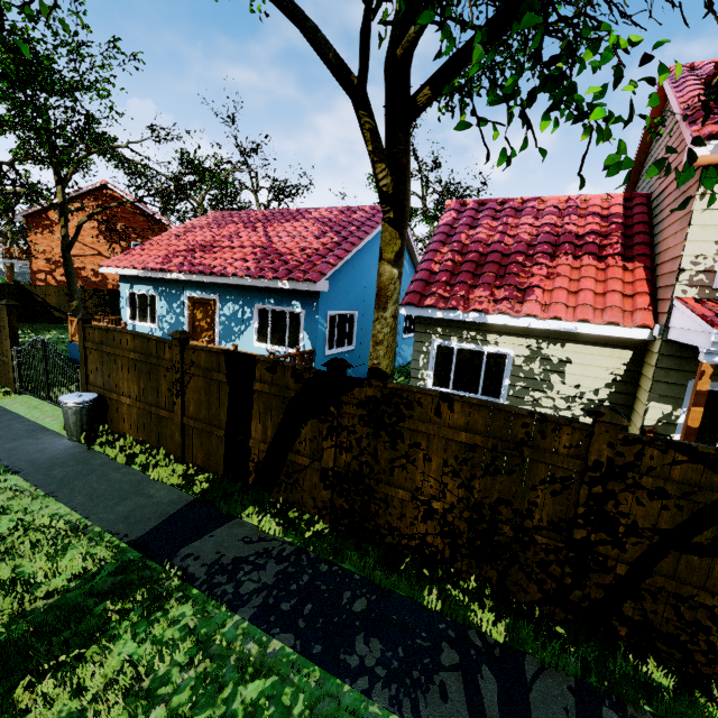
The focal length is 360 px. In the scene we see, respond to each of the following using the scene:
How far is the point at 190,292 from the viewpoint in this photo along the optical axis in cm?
1317

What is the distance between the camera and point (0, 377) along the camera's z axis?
1061cm

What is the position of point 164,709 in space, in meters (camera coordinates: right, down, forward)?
(-1.70, 3.05, 3.13)

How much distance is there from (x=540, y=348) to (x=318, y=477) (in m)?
5.91

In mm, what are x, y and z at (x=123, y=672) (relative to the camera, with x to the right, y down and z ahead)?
(-2220, 2961, 3391)

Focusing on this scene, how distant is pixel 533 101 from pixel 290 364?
423cm

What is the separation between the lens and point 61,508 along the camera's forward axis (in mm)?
5574

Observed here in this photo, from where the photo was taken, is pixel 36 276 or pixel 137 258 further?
pixel 36 276

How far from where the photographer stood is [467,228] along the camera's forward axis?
10.4 meters

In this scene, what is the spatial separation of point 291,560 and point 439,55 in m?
5.67

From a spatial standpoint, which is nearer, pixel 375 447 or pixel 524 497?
pixel 524 497

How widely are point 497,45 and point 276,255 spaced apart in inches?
304

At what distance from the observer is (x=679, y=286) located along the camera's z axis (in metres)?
6.36

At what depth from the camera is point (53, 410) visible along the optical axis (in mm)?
9297

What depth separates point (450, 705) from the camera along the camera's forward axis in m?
3.30

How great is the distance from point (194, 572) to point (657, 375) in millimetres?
8268

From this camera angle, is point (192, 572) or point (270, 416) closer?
point (192, 572)

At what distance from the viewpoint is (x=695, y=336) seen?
17.6 feet

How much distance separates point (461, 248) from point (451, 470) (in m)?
7.14

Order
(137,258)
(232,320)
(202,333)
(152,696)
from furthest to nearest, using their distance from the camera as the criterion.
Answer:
(137,258) → (202,333) → (232,320) → (152,696)

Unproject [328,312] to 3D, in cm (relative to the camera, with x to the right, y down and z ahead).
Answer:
(-96, -145, 1116)

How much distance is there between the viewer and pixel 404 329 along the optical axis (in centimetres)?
1773

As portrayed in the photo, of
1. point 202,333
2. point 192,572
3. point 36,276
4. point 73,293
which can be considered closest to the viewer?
point 192,572
